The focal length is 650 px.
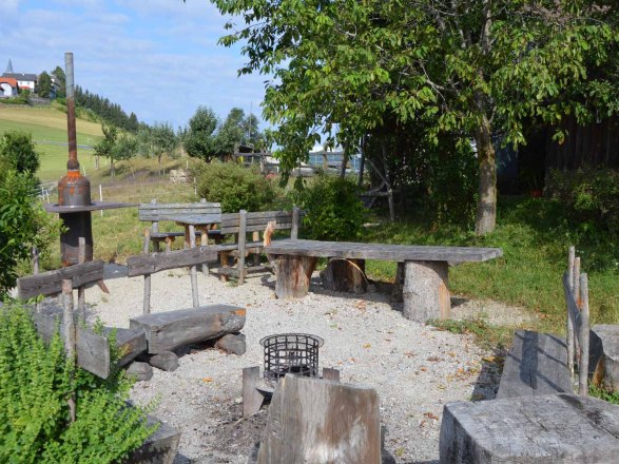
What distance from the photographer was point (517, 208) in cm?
1427

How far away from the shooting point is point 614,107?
36.1 ft

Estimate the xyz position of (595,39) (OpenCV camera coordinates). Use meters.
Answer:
(4.55, -3.06, 10.20)

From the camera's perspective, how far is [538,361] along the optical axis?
5662mm

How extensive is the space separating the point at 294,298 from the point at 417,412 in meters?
4.61

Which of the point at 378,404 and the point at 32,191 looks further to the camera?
the point at 32,191

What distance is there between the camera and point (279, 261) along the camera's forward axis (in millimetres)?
10352

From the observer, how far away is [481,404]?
140 inches

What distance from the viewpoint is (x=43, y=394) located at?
147 inches

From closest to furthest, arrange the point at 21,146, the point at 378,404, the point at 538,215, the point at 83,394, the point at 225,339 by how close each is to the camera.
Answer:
the point at 378,404 < the point at 83,394 < the point at 225,339 < the point at 538,215 < the point at 21,146

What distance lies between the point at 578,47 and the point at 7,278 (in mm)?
8926

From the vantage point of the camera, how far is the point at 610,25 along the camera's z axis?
11.0 metres

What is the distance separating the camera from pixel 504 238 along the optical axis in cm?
1233

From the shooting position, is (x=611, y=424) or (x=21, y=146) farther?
(x=21, y=146)

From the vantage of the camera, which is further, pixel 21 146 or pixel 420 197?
pixel 21 146

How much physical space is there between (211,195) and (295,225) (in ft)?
9.29

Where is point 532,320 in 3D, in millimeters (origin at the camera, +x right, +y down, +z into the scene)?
(3017, 1194, 8711)

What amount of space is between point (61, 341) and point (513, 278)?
311 inches

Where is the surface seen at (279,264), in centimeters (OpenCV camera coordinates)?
(-47, 51, 1037)

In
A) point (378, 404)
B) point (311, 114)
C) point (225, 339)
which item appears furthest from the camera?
point (311, 114)

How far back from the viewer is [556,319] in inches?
339

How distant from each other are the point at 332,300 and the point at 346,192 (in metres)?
2.53

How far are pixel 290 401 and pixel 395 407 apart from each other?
326 centimetres
